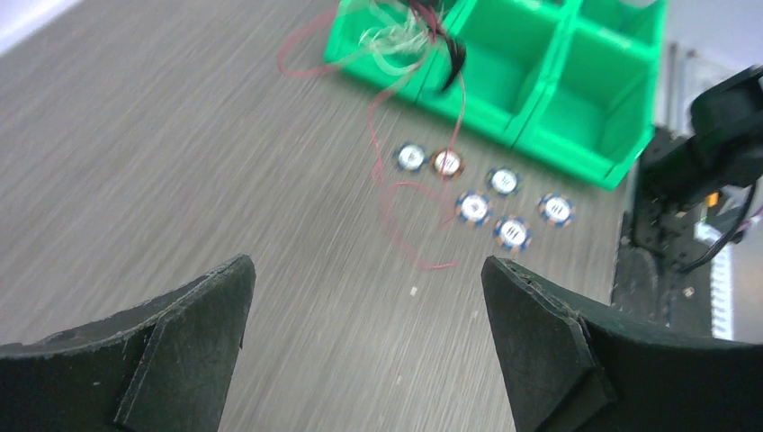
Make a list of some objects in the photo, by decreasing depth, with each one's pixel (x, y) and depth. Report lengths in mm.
green plastic bin: [513, 47]; 523 mm
green plastic bin: [596, 119]; 517 mm
green plastic bin: [354, 17]; 455 mm
poker chip: [503, 181]; 443 mm
poker chip: [446, 163]; 443 mm
poker chip: [410, 157]; 439 mm
poker chip: [556, 209]; 437 mm
poker chip: [474, 209]; 421 mm
poker chip: [512, 233]; 413 mm

